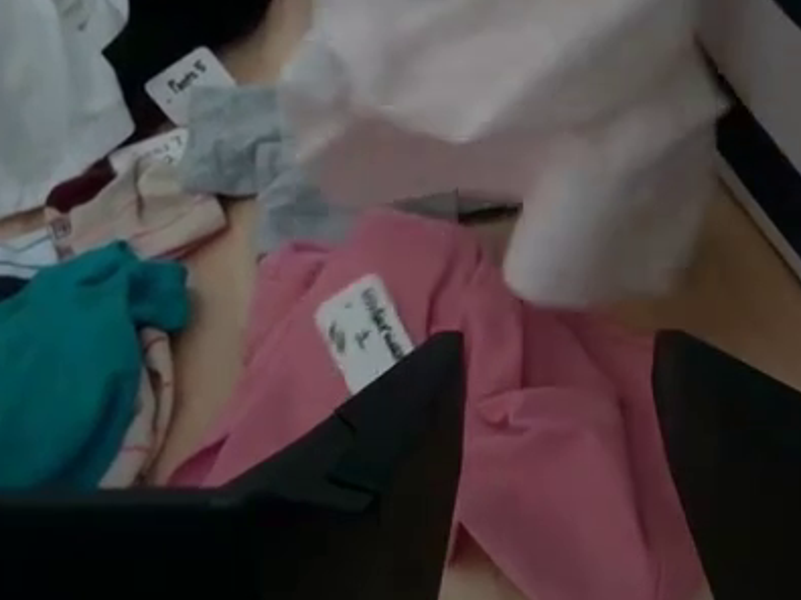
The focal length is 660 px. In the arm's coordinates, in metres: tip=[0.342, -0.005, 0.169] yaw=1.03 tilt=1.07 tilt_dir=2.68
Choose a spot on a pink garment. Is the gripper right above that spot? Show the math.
Pink garment: pixel (568, 513)
Spot straight below the gripper: (592, 575)
Gap right in the image: about -0.006 m
Gap up in the image: about 0.018 m
Image right, in the arm's axes = (cos(yaw), sin(yaw)) = (cos(1.03), sin(1.03)) = (0.515, 0.857)
Image up, in the arm's axes = (-sin(yaw), cos(yaw)) = (-0.857, 0.515)
Move = gap right * image right + gap up * image up = -0.006 * (0.515, 0.857) + 0.018 * (-0.857, 0.515) = (-0.019, 0.004) m
Target = tip + move = (0.342, -0.005) + (-0.019, 0.004) = (0.323, -0.001) m
Length of the move = sqrt((-0.019)^2 + 0.004^2) = 0.019 m
Lined up (within 0.02 m)? 0.019 < 0.02, so yes
